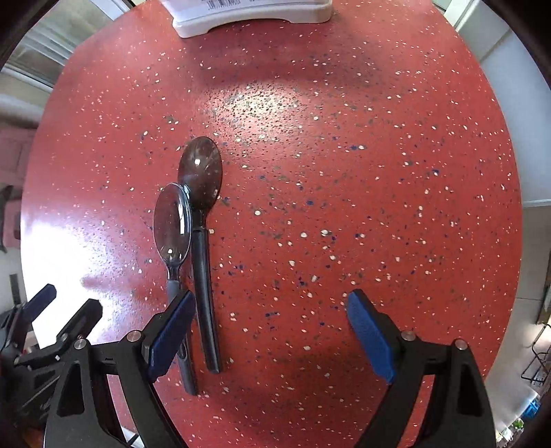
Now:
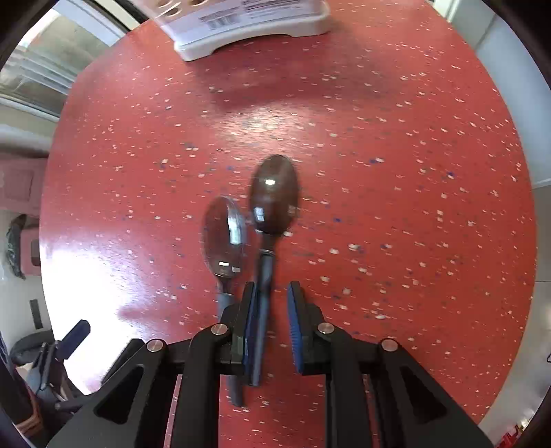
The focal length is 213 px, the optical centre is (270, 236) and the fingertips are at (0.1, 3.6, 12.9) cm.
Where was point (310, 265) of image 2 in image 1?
[277, 247]
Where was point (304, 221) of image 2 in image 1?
[276, 201]
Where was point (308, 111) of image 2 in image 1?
[293, 93]
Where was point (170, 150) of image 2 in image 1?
[152, 122]
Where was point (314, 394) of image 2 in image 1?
[275, 384]
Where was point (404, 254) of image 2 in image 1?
[378, 246]
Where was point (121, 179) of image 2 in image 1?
[103, 150]
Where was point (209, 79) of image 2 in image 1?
[201, 56]
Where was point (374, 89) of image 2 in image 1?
[365, 78]
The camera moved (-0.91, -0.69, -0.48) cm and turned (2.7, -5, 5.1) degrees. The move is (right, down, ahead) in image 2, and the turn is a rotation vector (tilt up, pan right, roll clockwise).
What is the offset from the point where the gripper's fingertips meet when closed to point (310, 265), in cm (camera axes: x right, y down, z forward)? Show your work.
In image 1: (277, 247)
Lens distortion: small
With the camera's turn undone = (277, 247) rotated by (-2.7, 5, -5.1) degrees = (297, 256)
Shift in x = 297 - 310 = -13 px
Pixels from centre = 297 - 270 = 27 px
Depth = (focal length * move right - pixels from centre * move ahead) / shift = (213 * (-0.91) - 27 * (-0.48)) / (-13) = (-193.83 - (-12.96)) / (-13) = -180.87 / (-13) = 13.9 cm
Right of the camera = (x - centre x) * depth / focal length = (310 - 270) * 13.9 / 213 = 2.6 cm
Down from the camera = (y - centre y) * depth / focal length = (265 - 236) * 13.9 / 213 = 1.9 cm
Offset = (right, down, depth) - fingertips = (2.6, 1.9, 13.9) - (0.1, 3.6, 12.9) = (2.5, -1.7, 1.0) cm
Between the fingers? maybe
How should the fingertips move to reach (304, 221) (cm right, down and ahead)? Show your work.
In image 1: (276, 201)
Lens distortion: too large to triangulate
Depth by eye: about 14.1 cm
Right of the camera = (x - centre x) * depth / focal length = (304 - 270) * 14.1 / 213 = 2.3 cm
Down from the camera = (y - centre y) * depth / focal length = (221 - 236) * 14.1 / 213 = -1.0 cm
Offset = (right, down, depth) - fingertips = (2.3, -1.0, 14.1) - (0.1, 3.6, 12.9) = (2.2, -4.6, 1.2) cm
Between the fingers? no
